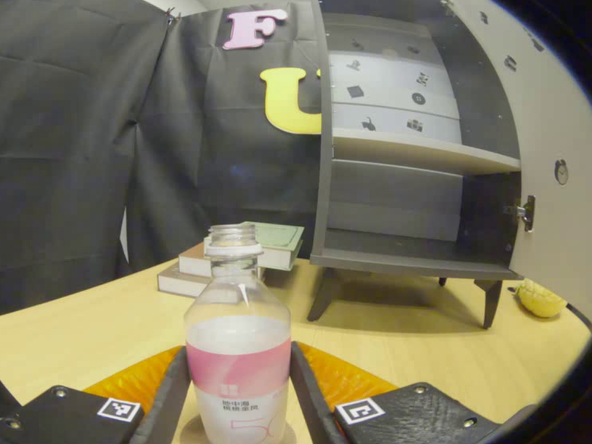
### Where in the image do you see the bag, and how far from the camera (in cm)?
I don't see any bag in this image.

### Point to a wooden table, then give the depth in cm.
67,331, 23 cm

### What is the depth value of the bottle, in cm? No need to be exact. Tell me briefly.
Along the camera's viewing axis, the bottle is 10 cm out.

